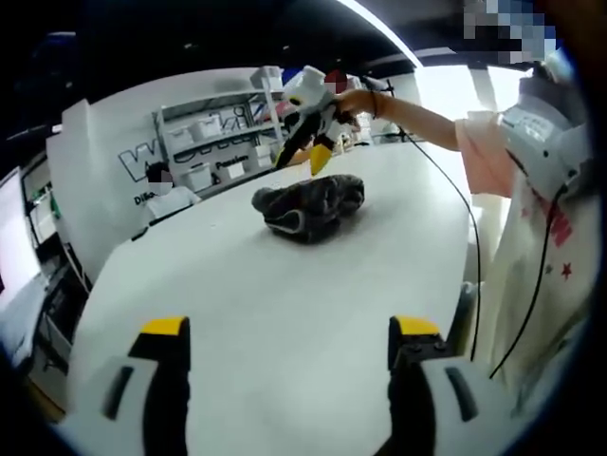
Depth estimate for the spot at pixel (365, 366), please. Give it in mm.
It's 127 millimeters away.

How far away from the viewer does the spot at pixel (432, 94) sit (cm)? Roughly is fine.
Estimated at 347 centimeters.

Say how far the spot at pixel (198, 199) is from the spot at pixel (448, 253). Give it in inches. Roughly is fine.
Somewhere around 74 inches.

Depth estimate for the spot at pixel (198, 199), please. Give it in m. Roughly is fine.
Around 1.68 meters.

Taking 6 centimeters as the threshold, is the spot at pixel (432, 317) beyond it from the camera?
Yes.

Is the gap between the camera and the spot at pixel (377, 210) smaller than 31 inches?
Yes.

